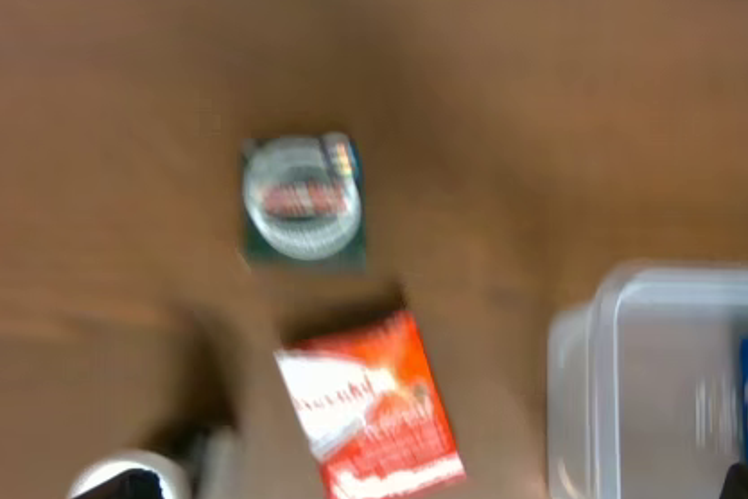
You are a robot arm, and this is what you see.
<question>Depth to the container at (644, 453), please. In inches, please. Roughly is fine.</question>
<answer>I'd say 13 in.</answer>
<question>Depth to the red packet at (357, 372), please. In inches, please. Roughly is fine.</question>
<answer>I'd say 11 in.</answer>
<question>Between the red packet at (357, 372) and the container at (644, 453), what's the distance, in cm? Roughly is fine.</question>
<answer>About 17 cm.</answer>
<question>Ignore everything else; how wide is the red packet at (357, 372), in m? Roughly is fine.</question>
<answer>Looks like 0.06 m.</answer>
